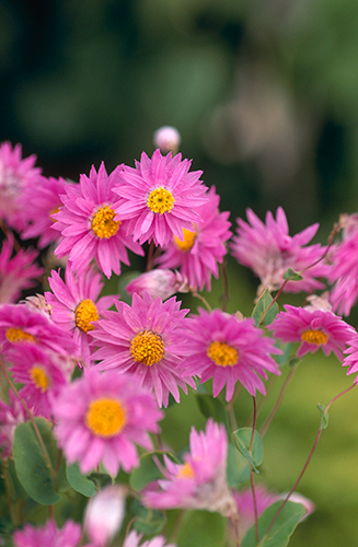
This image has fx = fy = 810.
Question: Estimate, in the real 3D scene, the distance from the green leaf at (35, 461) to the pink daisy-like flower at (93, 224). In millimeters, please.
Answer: About 73 mm

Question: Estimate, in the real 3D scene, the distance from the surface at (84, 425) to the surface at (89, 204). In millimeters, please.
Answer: About 70 mm

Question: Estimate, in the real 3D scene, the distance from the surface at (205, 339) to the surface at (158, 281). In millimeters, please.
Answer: About 34 mm

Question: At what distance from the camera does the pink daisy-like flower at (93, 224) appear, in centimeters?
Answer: About 23.1 cm

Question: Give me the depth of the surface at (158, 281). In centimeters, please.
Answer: About 23.7 cm

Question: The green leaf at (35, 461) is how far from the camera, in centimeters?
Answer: About 24.0 cm

